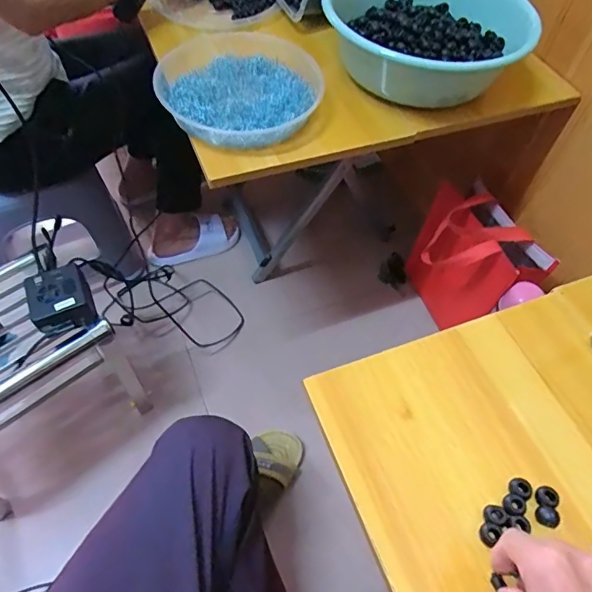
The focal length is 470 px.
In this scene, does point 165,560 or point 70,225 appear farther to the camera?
point 70,225

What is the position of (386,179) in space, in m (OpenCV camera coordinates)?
(0.195, -0.252, 1.022)

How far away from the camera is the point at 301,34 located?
0.77 meters

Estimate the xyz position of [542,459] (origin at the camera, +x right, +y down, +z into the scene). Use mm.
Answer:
(215, 142, 411)

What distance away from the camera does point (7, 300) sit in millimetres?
708

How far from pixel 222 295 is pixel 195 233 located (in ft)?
0.57

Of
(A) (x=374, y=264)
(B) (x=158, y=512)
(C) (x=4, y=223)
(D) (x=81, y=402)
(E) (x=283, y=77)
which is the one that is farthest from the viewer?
(A) (x=374, y=264)

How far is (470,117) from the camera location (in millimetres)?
673

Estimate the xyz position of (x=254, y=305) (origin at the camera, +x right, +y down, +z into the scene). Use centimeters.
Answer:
(-9.2, 2.2, 105.7)

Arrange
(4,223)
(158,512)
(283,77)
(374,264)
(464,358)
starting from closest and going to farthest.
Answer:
(464,358), (158,512), (283,77), (4,223), (374,264)

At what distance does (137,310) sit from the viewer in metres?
1.00

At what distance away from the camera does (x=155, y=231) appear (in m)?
1.06

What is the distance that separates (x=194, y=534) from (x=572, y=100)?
0.79 meters

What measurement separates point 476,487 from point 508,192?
68.9cm

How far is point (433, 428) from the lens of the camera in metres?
0.43

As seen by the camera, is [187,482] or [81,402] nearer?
[187,482]

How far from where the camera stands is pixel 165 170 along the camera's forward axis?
1.00 metres

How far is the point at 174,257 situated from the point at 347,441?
0.79 metres

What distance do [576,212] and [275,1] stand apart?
0.62 metres

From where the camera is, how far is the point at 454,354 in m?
0.45

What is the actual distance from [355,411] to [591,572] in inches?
8.02

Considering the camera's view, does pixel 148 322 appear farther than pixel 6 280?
Yes

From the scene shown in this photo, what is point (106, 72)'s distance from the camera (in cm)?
83.7
